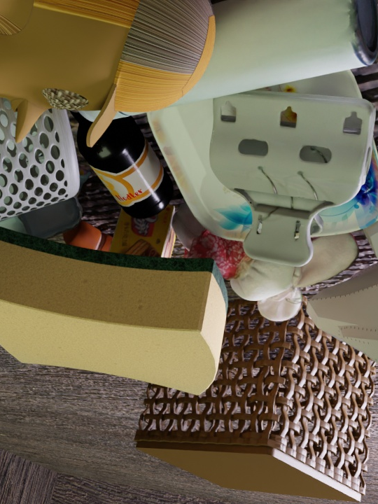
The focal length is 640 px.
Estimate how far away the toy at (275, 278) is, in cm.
71.9
